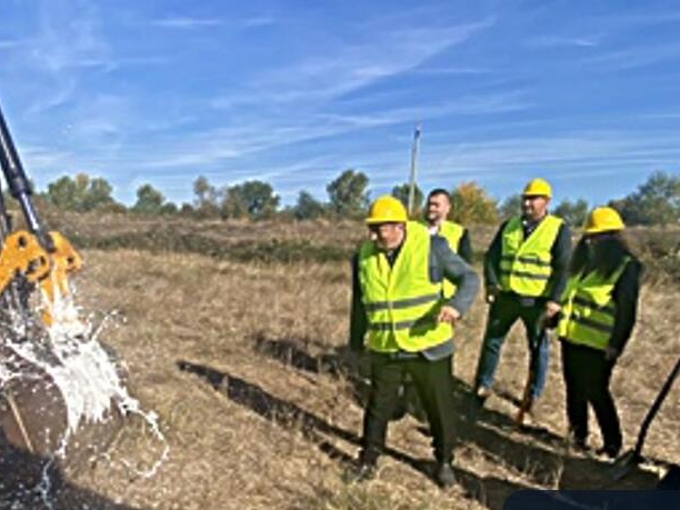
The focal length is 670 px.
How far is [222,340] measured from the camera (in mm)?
7526

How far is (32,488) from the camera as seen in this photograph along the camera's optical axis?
3350mm

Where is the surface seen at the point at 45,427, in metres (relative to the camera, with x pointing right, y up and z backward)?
(-1.60, -0.94, -3.47)

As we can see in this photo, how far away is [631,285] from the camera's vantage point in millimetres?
4758

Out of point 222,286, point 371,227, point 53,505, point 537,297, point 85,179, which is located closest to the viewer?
point 53,505

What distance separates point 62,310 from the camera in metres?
3.36

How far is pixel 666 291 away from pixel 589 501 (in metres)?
9.97

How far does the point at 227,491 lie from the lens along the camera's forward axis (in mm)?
3642

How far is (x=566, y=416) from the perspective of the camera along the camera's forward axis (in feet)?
19.0

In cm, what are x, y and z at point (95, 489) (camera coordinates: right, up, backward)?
(-130, -124, -342)

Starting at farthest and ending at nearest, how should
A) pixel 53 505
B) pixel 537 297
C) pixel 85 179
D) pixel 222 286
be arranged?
pixel 85 179, pixel 222 286, pixel 537 297, pixel 53 505

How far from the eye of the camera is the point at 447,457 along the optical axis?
13.7 feet

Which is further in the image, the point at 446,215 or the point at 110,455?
the point at 446,215

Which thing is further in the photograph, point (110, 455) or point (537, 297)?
point (537, 297)

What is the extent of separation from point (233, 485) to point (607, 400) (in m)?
2.65

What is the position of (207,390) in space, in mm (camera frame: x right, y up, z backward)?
(-1131, -1148, -5579)

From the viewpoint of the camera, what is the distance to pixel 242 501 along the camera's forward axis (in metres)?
3.55

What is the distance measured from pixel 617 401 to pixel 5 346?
528 cm

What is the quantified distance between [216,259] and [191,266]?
230 centimetres

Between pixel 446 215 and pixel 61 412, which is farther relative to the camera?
pixel 446 215

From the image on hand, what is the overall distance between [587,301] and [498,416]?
4.45 ft

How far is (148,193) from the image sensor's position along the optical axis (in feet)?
174

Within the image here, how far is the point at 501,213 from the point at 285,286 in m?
34.5
